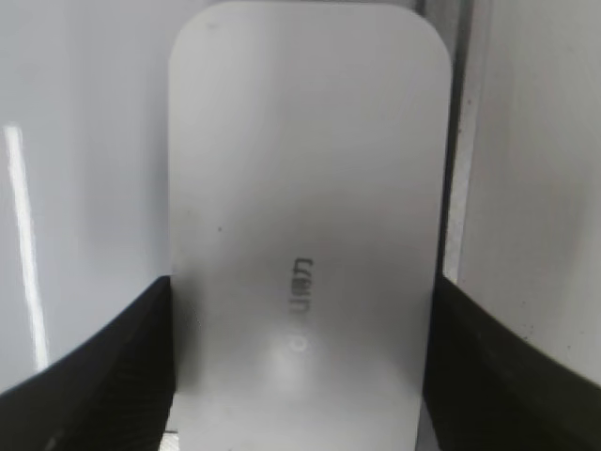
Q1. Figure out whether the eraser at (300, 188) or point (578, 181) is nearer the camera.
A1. the eraser at (300, 188)

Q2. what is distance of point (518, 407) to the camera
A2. around 6.7 centimetres

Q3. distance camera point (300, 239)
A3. around 10.3 centimetres

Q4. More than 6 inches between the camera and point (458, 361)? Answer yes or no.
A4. no

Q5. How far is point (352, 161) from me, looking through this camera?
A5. around 10.2 centimetres

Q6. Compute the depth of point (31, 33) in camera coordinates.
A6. around 13.3 centimetres

